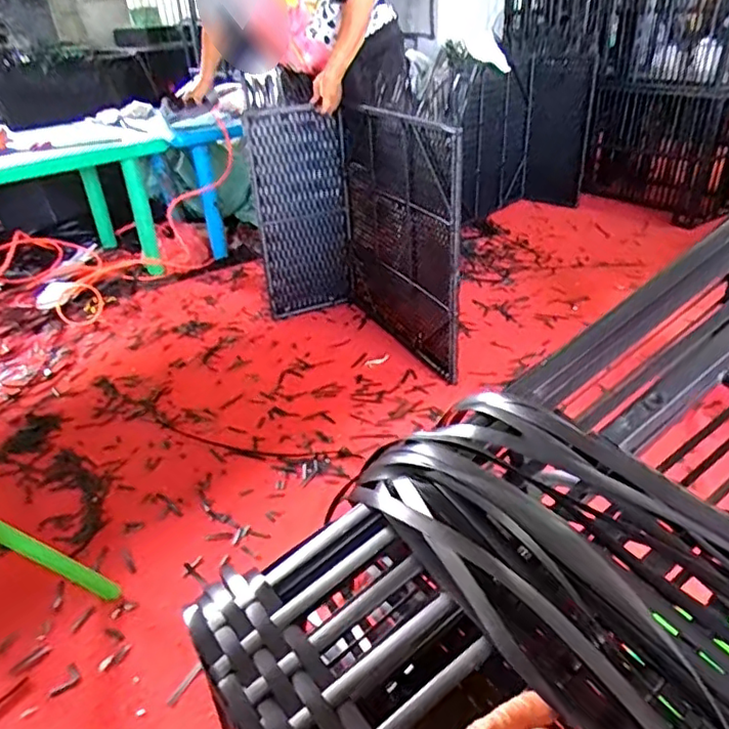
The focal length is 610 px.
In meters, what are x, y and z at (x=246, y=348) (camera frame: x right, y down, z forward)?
(-0.338, -0.045, 1.742)

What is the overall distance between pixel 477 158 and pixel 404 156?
1.10m

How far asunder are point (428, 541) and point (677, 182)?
267.2cm

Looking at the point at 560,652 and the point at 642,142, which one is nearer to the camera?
the point at 560,652

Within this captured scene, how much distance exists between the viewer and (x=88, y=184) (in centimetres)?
227.9

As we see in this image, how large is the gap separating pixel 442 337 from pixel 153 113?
4.722ft

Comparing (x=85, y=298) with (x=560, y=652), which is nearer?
(x=560, y=652)

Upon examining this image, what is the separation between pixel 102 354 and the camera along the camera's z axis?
1.74m

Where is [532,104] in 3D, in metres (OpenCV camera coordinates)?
(0.726, -1.119, 2.628)

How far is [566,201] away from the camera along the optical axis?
2738 mm

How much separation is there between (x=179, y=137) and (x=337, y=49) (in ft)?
2.44

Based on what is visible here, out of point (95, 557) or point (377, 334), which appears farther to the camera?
point (377, 334)

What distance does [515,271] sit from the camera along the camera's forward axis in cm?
213.0

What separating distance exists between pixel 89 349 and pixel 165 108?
2.631 ft

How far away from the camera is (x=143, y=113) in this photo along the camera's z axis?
2.20 metres

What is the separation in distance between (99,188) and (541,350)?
1.75 meters

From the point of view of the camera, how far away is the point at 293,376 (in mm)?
1609

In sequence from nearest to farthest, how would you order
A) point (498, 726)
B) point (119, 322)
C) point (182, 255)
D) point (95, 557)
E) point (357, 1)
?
point (498, 726) → point (95, 557) → point (357, 1) → point (119, 322) → point (182, 255)

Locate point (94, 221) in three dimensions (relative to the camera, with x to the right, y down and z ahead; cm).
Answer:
(-109.4, -57.9, 247.2)

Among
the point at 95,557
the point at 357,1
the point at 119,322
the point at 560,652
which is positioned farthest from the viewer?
the point at 119,322

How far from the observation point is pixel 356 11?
159.8cm

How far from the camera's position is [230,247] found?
2.35m

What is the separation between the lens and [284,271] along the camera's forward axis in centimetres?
183.9
